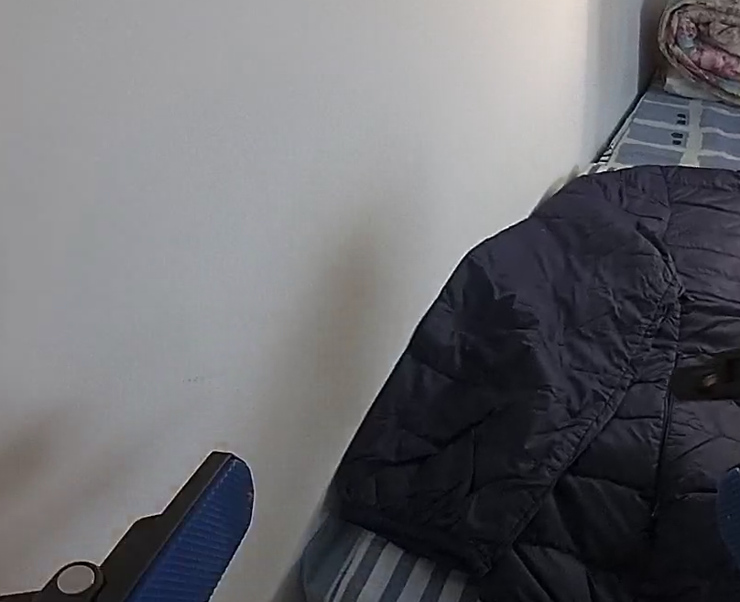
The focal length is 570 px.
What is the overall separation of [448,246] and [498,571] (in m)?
0.261

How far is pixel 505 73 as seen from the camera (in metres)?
0.473

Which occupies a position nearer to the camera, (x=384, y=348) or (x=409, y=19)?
(x=409, y=19)

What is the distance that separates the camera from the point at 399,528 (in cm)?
32.8

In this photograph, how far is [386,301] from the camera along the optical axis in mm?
386

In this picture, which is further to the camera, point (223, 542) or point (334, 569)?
point (334, 569)

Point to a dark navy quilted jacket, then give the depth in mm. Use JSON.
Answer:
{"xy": [615, 365], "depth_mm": 395}

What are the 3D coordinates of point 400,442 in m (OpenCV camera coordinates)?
(0.020, 0.098, 0.381)

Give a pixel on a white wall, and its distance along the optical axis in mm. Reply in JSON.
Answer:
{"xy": [203, 181], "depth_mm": 227}

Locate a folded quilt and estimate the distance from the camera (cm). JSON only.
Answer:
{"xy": [734, 35], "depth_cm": 98.3}

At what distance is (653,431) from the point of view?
32.0 cm

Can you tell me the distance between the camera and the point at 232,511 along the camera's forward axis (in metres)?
0.107

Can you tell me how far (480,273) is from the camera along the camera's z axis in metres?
0.468

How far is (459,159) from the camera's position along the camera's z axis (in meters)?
0.435

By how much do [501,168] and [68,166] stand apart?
1.399ft

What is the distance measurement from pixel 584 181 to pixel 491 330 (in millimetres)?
345

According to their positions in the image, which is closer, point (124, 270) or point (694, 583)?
point (124, 270)

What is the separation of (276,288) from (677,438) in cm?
26.1

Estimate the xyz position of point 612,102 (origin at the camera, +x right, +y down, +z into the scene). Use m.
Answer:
(0.438, -0.375, 0.922)

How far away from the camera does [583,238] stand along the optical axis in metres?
0.547
